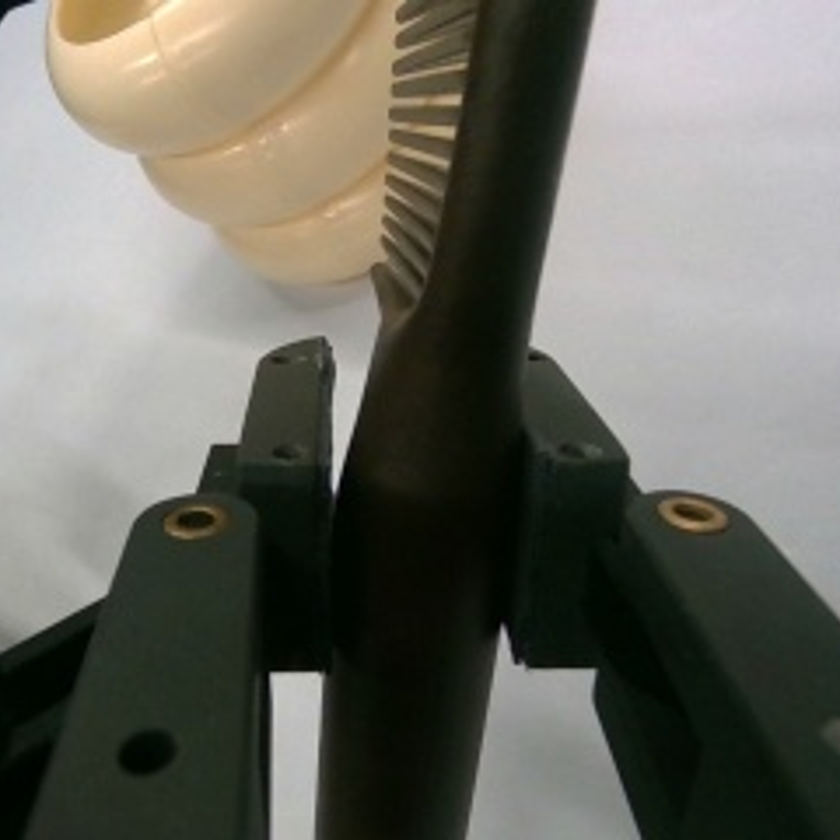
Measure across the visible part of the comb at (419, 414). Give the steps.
Real size: about 1.7 cm
Endpoints: (363, 408), (519, 427)
Size in pixels = sqrt((519 - 363)^2 + (427 - 408)^2) = 157 px
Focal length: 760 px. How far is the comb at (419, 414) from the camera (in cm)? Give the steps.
Distance = focal length * real size / size in pixels = 760 * 1.7 / 157 = 8.2 cm
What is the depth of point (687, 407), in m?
0.17
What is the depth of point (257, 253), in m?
0.23
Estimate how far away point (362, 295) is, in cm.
24.0
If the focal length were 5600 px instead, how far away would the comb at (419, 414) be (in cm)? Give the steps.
Distance = focal length * real size / size in pixels = 5600 * 1.7 / 157 = 60.6 cm
